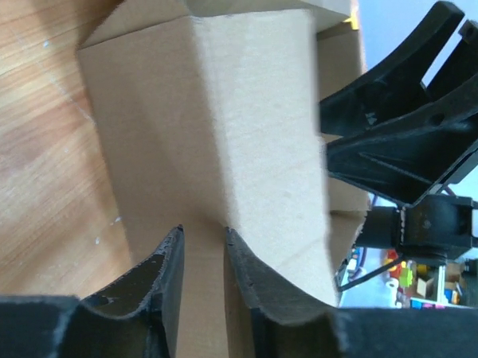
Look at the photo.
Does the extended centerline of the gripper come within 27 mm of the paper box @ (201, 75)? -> No
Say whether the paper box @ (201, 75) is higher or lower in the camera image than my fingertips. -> Higher
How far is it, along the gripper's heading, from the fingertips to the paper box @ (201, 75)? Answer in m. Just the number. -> 0.035
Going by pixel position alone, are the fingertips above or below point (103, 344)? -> Above
